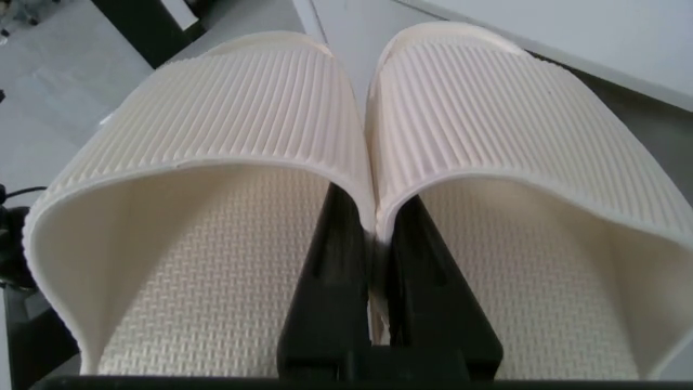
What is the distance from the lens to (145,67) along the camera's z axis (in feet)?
6.316

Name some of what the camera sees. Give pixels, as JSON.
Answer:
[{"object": "slippers", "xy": [476, 120]}]

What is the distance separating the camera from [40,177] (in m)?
1.564
